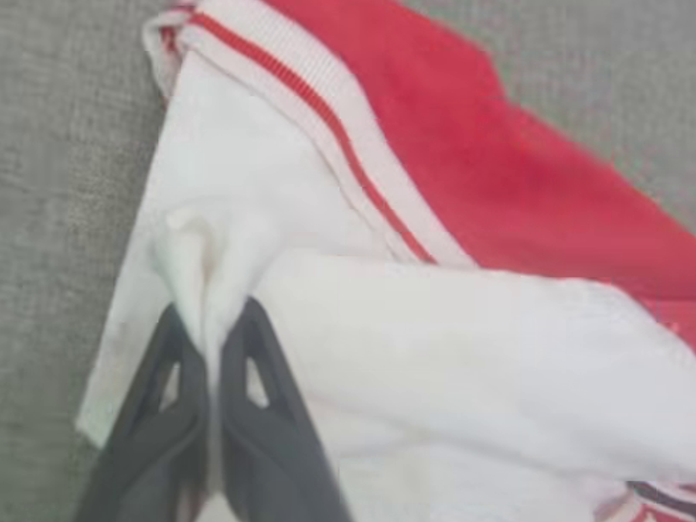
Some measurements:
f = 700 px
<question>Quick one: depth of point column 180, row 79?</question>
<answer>Around 144 millimeters.</answer>
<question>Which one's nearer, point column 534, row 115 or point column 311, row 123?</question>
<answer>Point column 311, row 123.</answer>
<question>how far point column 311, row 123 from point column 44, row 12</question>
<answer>Around 63 millimeters.</answer>
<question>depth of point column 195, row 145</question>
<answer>Around 144 millimeters.</answer>
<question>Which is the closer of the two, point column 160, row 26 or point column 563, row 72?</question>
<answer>Point column 160, row 26.</answer>
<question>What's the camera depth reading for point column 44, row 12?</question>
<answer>Around 143 millimeters.</answer>
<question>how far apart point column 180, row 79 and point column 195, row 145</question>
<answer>Around 14 millimeters.</answer>
